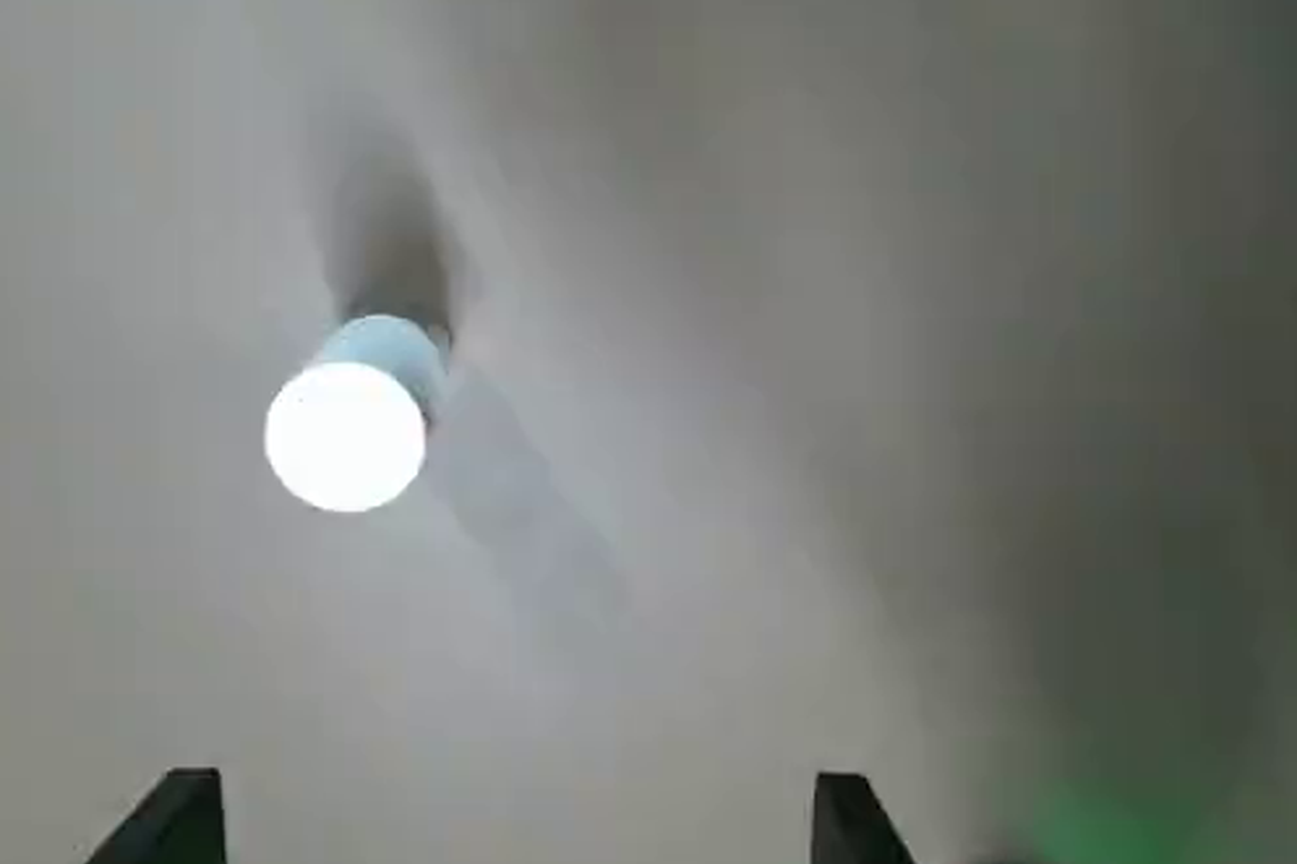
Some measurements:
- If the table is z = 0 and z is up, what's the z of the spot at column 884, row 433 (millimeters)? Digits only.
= 0
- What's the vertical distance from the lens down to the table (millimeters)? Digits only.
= 549
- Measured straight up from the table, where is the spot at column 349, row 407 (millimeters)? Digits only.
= 176
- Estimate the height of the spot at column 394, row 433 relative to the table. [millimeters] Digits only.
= 176
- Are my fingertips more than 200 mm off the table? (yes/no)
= yes
